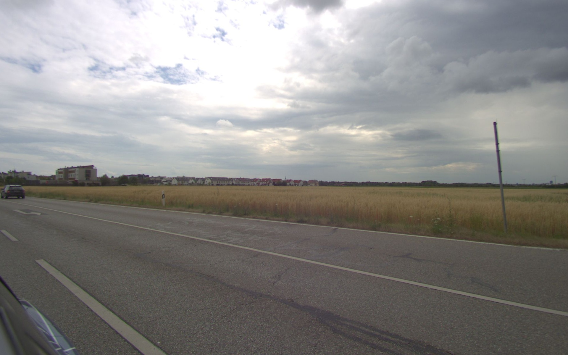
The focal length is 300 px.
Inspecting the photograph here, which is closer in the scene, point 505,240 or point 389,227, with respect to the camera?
point 505,240

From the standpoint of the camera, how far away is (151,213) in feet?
47.3

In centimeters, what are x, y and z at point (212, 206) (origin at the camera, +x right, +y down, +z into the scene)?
(-346, 154, 1530)

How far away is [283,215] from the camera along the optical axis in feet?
38.9

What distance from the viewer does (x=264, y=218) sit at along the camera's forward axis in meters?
11.6

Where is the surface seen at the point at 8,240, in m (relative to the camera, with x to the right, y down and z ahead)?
(-7.24, 1.66, 7.87)

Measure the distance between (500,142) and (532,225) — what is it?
3035 millimetres

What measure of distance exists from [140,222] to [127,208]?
8.73 metres

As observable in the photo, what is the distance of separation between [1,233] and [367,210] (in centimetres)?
1203

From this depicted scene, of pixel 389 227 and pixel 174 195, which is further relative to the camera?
pixel 174 195

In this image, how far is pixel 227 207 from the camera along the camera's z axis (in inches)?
552

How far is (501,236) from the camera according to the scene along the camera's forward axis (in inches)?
279

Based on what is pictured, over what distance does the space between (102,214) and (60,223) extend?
322cm

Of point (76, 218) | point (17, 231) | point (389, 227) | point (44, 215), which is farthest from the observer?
point (44, 215)

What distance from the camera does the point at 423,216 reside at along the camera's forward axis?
10152 mm

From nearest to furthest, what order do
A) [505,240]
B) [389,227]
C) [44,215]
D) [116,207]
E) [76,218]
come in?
1. [505,240]
2. [389,227]
3. [76,218]
4. [44,215]
5. [116,207]

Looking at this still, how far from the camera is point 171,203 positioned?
19228 millimetres

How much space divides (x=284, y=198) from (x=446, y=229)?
26.1 ft

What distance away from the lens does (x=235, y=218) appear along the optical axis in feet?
39.2

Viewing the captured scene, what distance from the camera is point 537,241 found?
651 cm

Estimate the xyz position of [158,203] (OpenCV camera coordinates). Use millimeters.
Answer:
(-8134, 1772, 19855)

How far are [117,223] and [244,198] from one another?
246 inches

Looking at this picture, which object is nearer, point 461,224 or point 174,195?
point 461,224
